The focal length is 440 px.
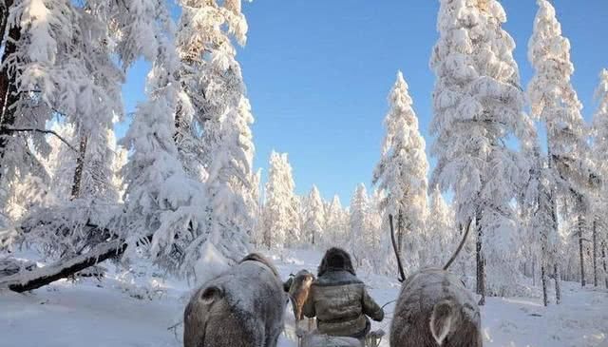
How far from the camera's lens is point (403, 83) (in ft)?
99.2

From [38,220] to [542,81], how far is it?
2412cm

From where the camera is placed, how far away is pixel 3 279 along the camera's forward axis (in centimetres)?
770

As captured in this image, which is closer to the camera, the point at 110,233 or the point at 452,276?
the point at 452,276

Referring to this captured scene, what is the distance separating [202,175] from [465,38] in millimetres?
12826

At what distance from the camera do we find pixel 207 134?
16.3 m

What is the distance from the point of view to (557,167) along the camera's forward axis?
77.4ft

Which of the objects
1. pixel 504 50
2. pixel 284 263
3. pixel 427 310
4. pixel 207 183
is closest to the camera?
pixel 427 310

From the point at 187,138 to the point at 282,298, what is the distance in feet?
38.0

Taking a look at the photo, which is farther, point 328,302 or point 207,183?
point 207,183

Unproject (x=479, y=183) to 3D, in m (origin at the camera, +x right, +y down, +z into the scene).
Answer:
(7.10, 0.39, 18.00)

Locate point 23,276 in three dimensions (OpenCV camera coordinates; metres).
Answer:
(-4.89, 1.79, 7.73)

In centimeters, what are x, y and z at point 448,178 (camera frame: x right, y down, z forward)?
(611, 20, 1872)

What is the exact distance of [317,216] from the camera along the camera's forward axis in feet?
249

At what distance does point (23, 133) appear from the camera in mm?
8492

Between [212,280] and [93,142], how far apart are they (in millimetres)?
5252

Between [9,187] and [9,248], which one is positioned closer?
[9,248]

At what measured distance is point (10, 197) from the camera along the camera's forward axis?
29.9 feet

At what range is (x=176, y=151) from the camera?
32.2 ft

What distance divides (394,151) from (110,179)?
21.4m

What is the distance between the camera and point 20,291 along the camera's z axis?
25.5 ft

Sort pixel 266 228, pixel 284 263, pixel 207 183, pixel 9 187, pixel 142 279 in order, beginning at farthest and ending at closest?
1. pixel 266 228
2. pixel 284 263
3. pixel 142 279
4. pixel 9 187
5. pixel 207 183

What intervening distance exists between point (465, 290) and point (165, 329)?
6216 mm
